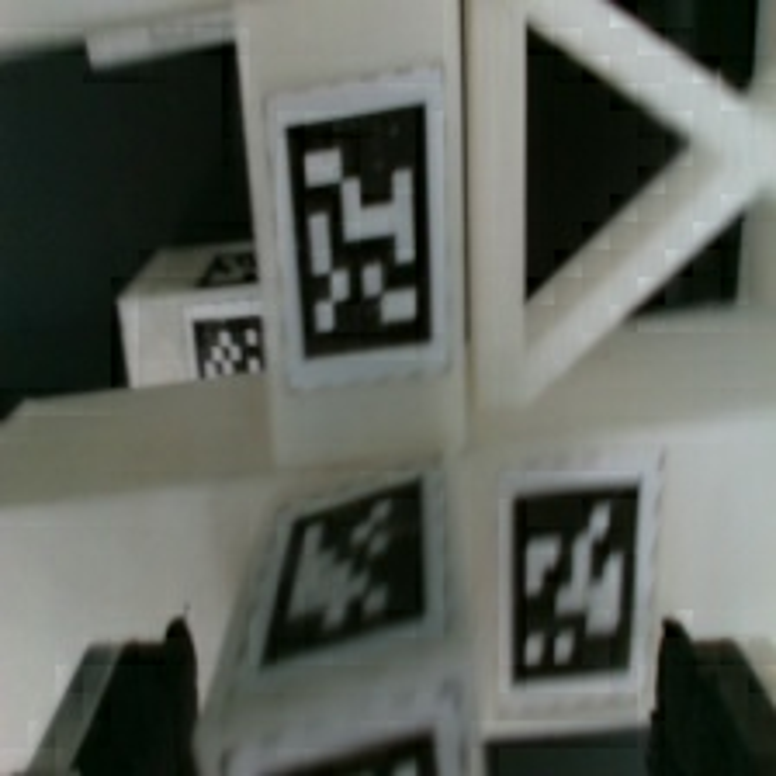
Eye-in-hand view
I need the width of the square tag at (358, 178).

2.3 centimeters

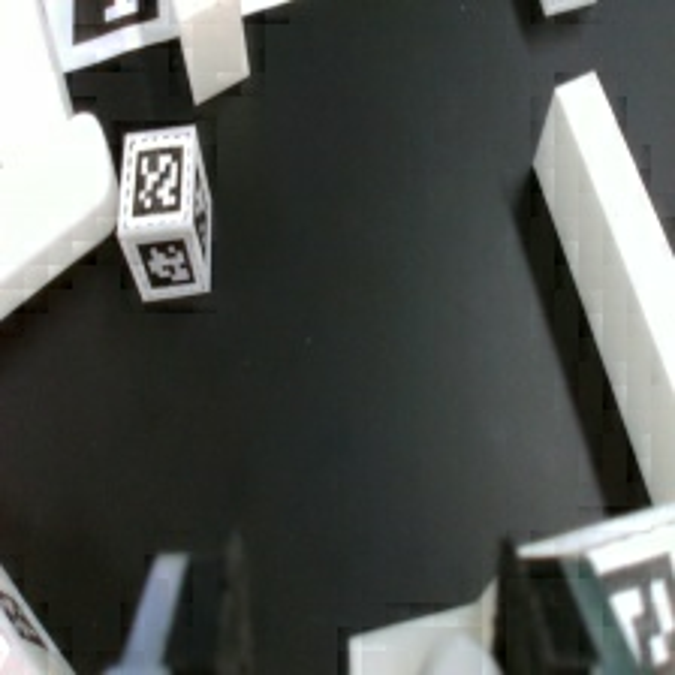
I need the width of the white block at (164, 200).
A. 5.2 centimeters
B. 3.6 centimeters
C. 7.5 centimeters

B. 3.6 centimeters

